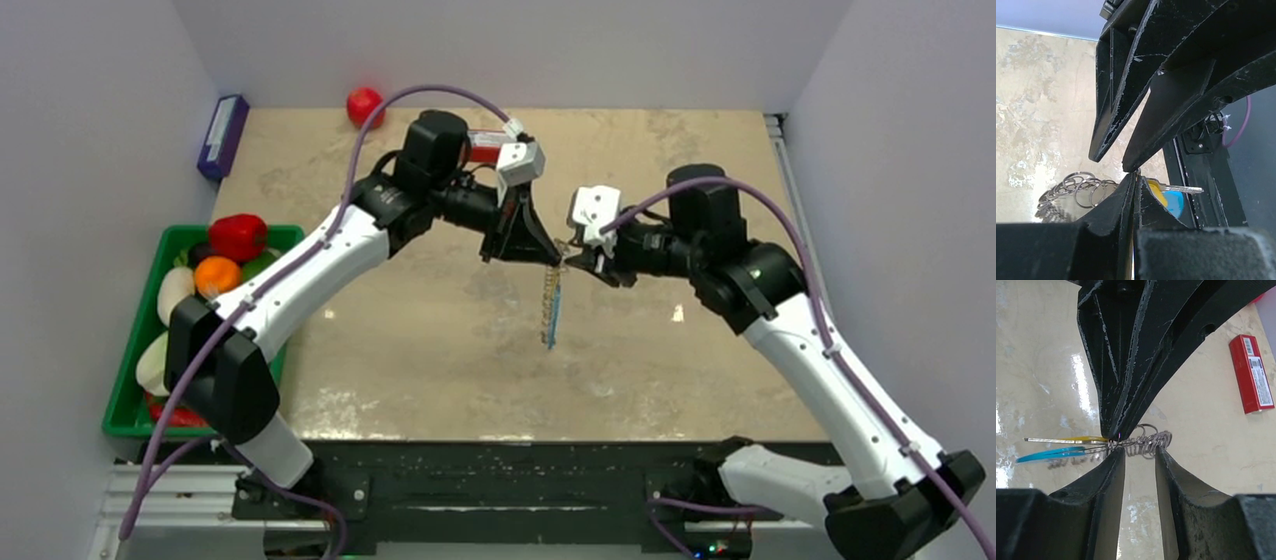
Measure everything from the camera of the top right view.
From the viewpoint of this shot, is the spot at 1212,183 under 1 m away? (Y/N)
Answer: Y
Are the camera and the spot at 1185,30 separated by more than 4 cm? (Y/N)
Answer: Y
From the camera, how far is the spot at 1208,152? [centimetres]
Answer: 51.5 cm
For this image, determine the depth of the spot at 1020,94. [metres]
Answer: 0.477 m
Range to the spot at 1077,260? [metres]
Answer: 0.034 m
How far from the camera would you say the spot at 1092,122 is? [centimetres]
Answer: 48.8 cm
